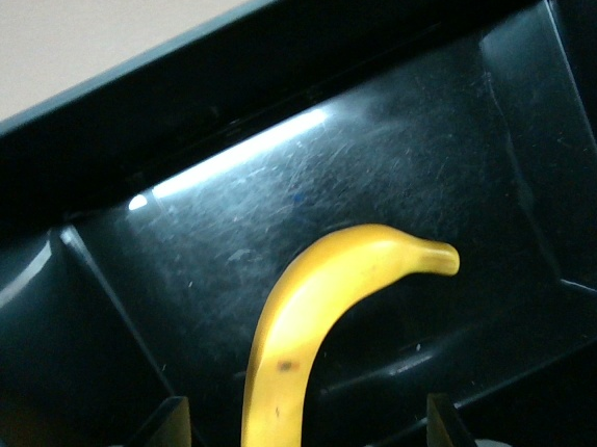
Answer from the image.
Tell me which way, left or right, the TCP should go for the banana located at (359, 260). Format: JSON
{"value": "right"}

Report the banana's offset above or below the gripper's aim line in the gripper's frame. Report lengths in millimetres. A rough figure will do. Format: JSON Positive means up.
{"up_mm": 54}

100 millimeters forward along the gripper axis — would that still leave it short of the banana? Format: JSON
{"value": false}

